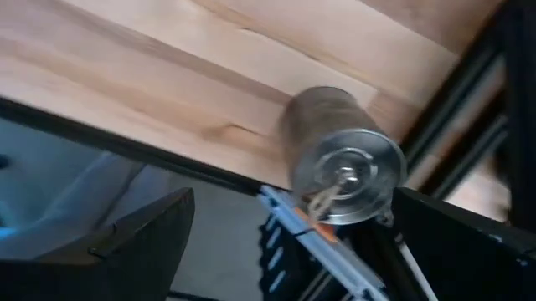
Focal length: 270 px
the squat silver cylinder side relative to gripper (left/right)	right
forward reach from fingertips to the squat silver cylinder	6.4 cm
